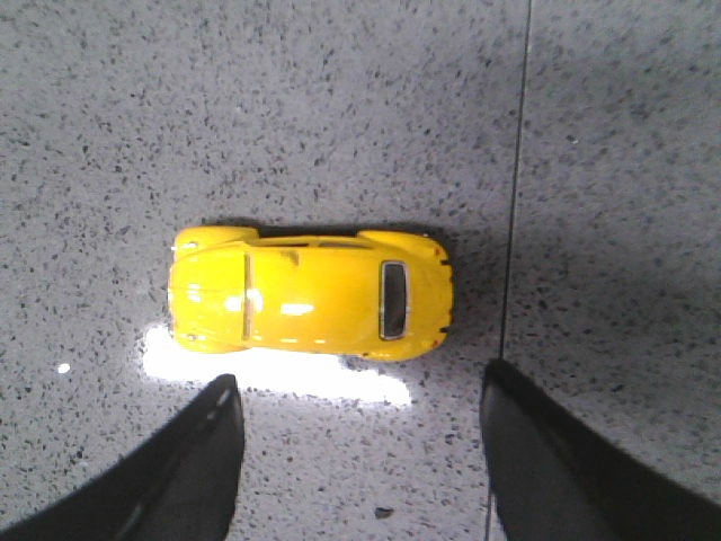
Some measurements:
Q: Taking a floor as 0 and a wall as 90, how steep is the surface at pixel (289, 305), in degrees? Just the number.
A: 8
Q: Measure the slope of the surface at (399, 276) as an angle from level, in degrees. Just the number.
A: 34
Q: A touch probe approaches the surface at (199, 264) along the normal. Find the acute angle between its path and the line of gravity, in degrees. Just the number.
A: 25
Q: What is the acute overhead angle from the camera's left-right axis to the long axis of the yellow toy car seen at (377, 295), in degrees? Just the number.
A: 1
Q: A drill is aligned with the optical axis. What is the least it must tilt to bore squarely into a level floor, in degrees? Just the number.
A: 6
